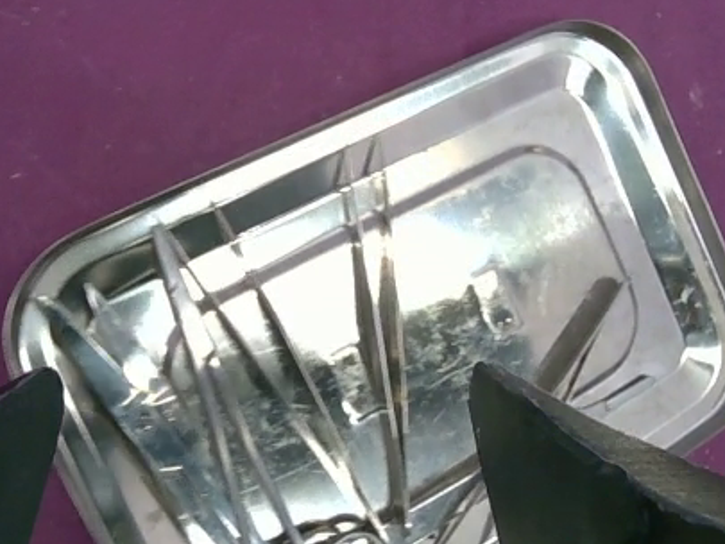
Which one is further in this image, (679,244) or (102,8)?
(679,244)

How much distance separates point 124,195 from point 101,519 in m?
0.100

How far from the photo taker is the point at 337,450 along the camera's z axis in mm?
232

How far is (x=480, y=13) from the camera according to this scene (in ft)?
0.851

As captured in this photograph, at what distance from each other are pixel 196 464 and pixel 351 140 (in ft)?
0.387

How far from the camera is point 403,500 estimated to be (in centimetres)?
23.8

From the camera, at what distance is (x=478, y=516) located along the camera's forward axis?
0.809 ft

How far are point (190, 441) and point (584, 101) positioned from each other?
0.621 ft

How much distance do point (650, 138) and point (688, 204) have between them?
3.1cm

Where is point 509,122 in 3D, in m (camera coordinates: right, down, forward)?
(0.053, -0.055, 0.260)

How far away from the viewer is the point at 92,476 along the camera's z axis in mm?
205

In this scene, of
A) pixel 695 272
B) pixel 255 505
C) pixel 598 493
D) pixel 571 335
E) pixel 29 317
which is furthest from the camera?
pixel 695 272

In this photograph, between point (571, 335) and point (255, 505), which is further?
point (571, 335)

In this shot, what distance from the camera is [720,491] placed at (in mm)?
85

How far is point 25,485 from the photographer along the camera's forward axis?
12.2cm

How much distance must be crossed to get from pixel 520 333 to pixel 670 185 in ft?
0.291

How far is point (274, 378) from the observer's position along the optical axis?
0.741 ft

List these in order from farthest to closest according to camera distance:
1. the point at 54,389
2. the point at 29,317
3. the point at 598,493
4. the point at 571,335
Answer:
1. the point at 571,335
2. the point at 29,317
3. the point at 54,389
4. the point at 598,493

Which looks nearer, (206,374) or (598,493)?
(598,493)

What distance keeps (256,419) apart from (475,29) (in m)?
0.160

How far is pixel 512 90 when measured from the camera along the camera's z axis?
0.855ft

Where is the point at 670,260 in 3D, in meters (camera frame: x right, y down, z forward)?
(0.119, -0.005, 0.281)

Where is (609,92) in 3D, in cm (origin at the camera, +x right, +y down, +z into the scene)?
(9.4, -6.9, 27.4)
